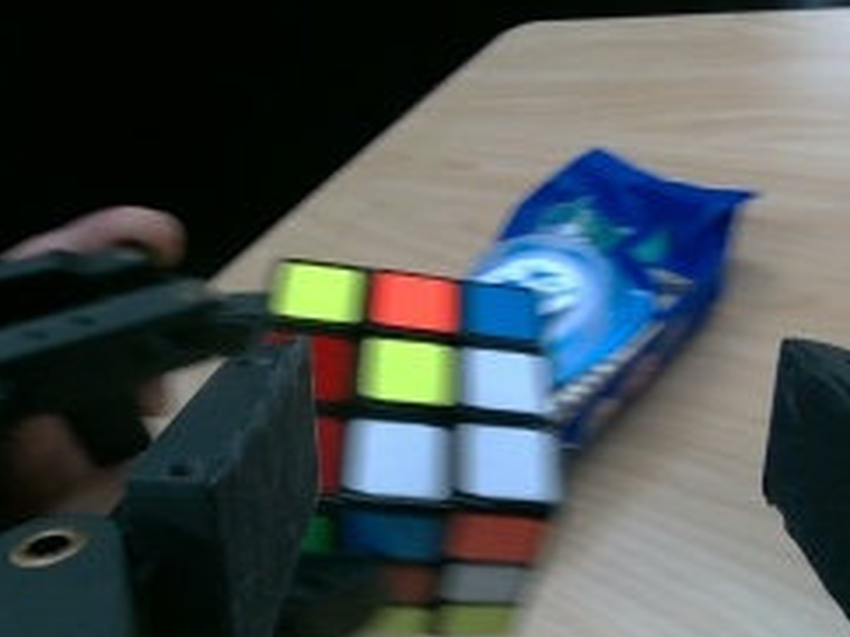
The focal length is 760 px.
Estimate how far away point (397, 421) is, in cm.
13.6
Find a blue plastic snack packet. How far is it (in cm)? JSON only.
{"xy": [613, 243], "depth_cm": 35.8}
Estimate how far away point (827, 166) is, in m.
0.371
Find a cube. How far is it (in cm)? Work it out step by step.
Location: (435, 390)
Opposite edges: (402, 271), (446, 636)
Apparent size = √((446 − 402)² + (636 − 271)²) = 368 px
Actual size ≈ 7.4 cm
Distance = focal length × actual size ÷ apparent size = 760 × 7.4 ÷ 368 = 15.3 cm
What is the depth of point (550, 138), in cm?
49.3
